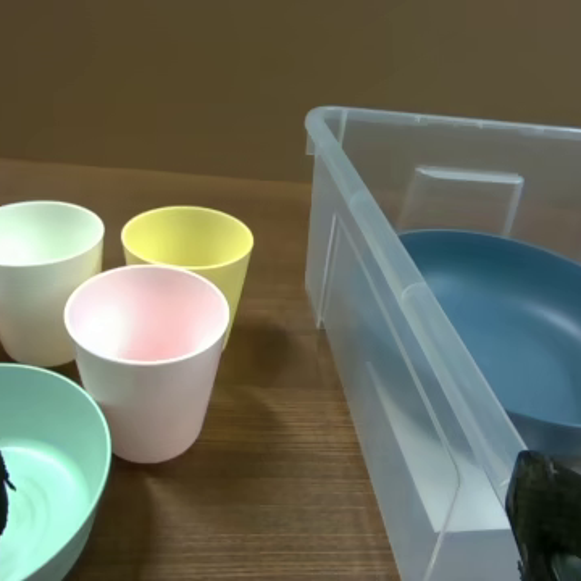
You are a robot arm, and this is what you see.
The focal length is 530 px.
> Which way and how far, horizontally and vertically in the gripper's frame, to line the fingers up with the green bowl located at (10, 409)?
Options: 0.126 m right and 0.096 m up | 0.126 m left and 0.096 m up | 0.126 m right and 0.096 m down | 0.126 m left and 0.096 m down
0.126 m left and 0.096 m down
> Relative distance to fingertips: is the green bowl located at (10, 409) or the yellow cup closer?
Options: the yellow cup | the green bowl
the green bowl
